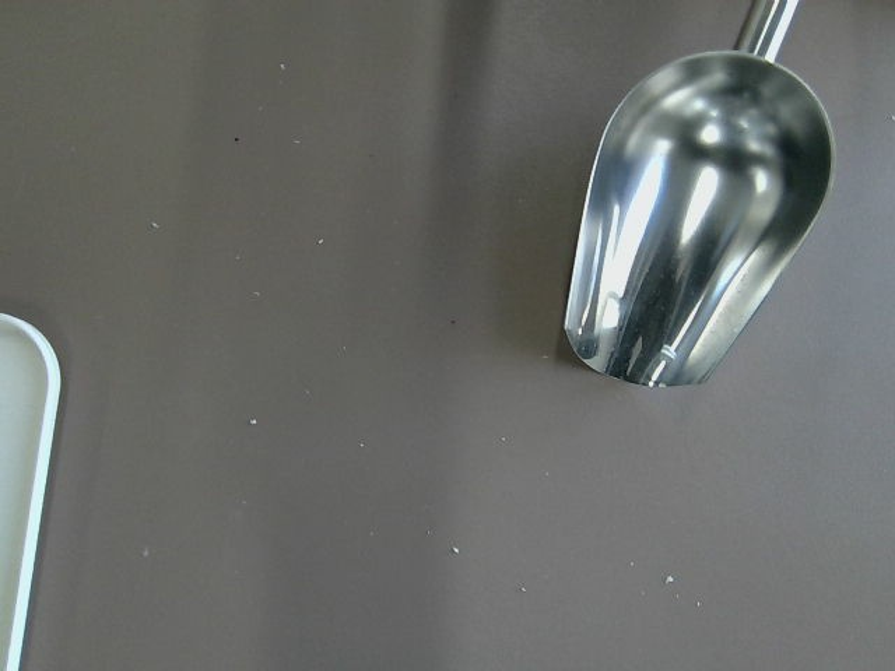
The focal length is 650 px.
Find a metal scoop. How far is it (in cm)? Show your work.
Location: (713, 174)
Edges: (585, 361), (780, 68)
Apparent span = √((780 − 585)² + (361 − 68)²) = 352 px
Real span ≈ 14.6 cm
Depth = focal length × real span ÷ apparent span = 650 × 14.6 ÷ 352 = 27.0 cm
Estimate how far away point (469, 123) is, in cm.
32.0
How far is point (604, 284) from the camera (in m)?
0.291
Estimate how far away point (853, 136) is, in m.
0.310
